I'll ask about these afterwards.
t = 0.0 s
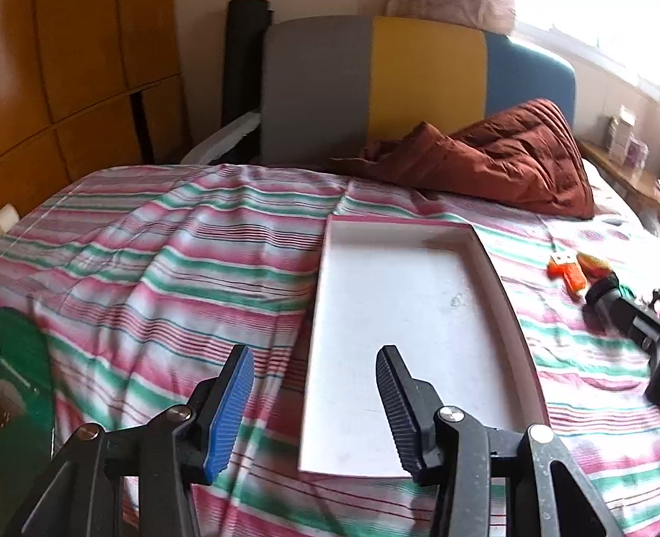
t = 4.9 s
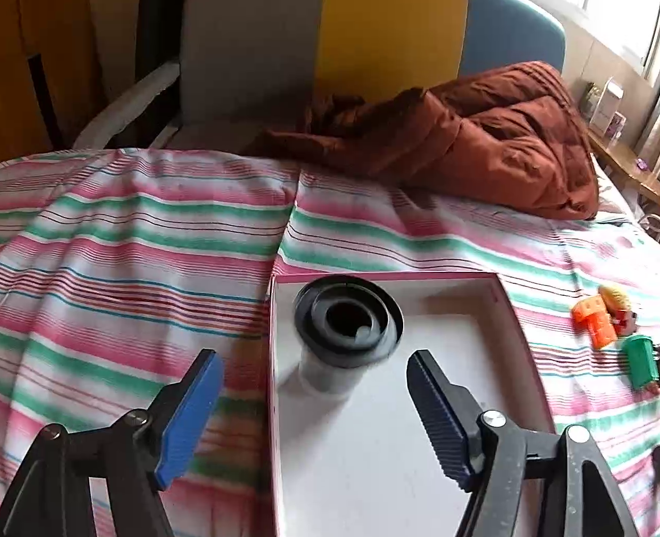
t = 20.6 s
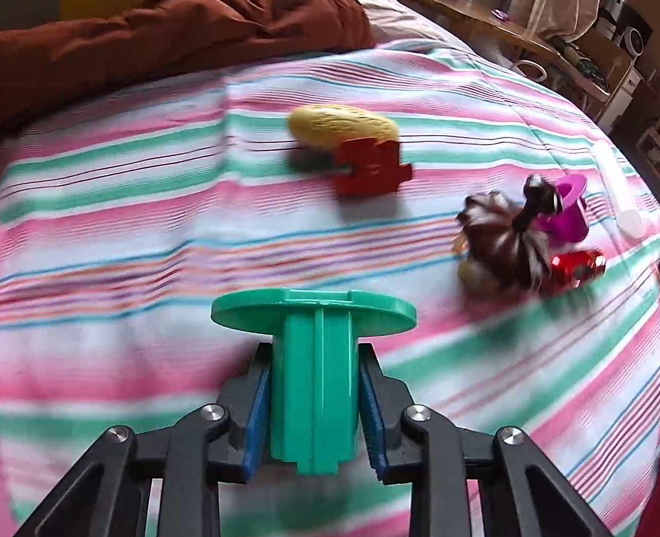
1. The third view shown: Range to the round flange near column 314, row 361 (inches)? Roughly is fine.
4 inches
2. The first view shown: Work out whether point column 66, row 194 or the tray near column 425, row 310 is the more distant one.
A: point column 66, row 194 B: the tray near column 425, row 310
A
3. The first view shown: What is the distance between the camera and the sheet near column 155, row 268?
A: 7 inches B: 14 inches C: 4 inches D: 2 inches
B
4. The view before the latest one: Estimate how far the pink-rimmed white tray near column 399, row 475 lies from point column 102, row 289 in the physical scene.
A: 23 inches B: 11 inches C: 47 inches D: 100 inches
B
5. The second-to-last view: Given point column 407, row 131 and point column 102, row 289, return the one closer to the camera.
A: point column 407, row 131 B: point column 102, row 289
B
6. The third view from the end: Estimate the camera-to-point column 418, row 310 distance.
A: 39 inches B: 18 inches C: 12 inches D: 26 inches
C
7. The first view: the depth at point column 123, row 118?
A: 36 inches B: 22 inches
A
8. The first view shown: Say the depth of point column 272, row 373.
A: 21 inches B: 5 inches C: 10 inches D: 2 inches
C
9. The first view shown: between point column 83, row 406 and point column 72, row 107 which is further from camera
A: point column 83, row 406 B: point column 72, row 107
B
